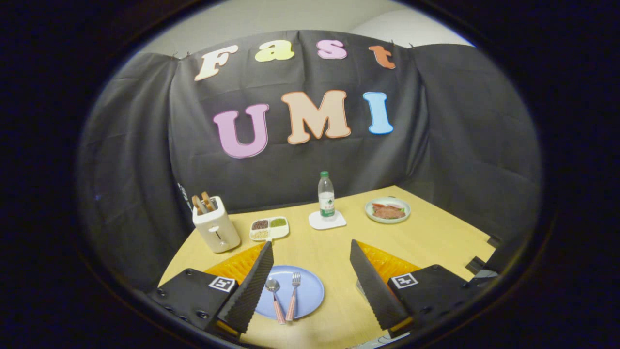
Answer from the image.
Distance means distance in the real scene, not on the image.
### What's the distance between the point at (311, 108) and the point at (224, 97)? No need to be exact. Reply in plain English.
Taking depth into account, the point at (311, 108) and the point at (224, 97) are 20 in apart.

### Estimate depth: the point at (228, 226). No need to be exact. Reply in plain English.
From the viewpoint of this photo, the point at (228, 226) is 19 in away.

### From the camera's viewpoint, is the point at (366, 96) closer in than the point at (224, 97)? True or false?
False.

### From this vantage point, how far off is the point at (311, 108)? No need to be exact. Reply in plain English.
Looking through the camera, the point at (311, 108) is about 30 in away.

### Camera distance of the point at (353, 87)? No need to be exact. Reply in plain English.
The distance from the camera to the point at (353, 87) is 30 in.

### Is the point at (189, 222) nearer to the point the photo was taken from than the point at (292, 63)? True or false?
False.

